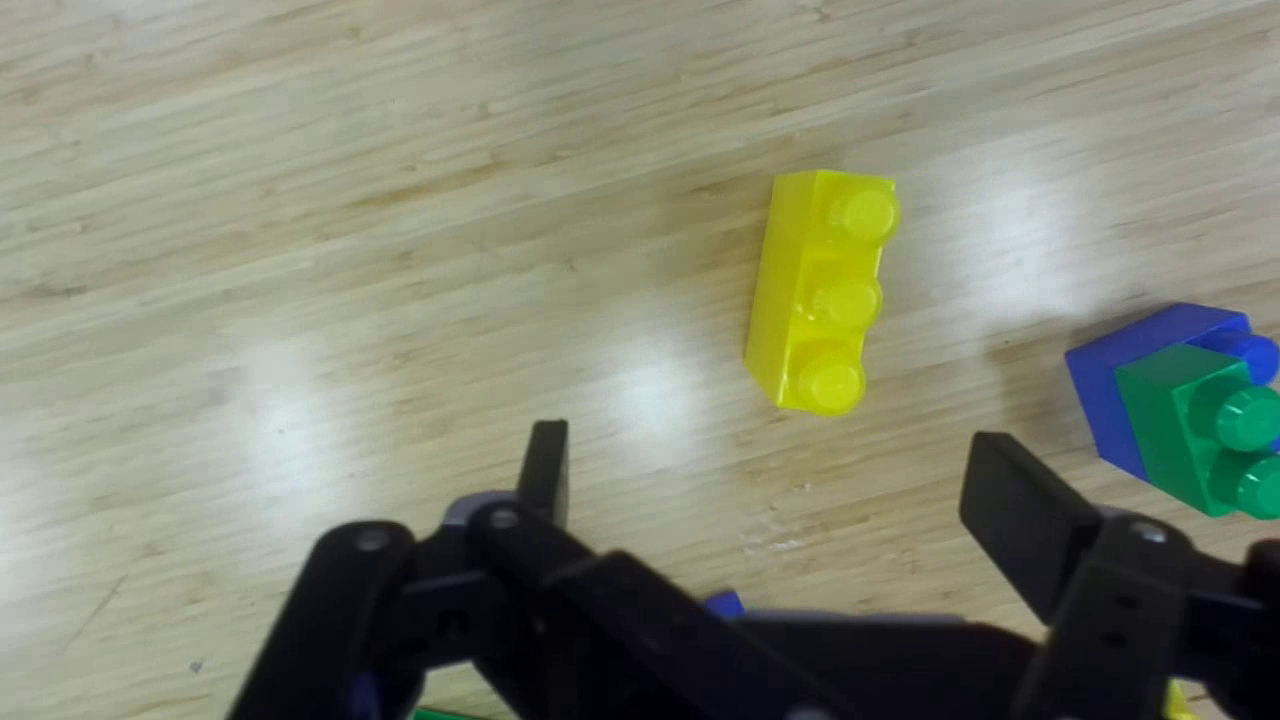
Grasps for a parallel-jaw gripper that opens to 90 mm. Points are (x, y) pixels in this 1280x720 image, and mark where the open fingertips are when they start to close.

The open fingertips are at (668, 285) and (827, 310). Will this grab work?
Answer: No

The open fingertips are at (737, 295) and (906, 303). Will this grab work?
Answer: Yes

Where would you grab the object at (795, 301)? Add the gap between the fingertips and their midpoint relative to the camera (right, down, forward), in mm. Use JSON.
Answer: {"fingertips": [[741, 272], [906, 306]], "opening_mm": 69, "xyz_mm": [74, -30, 298]}

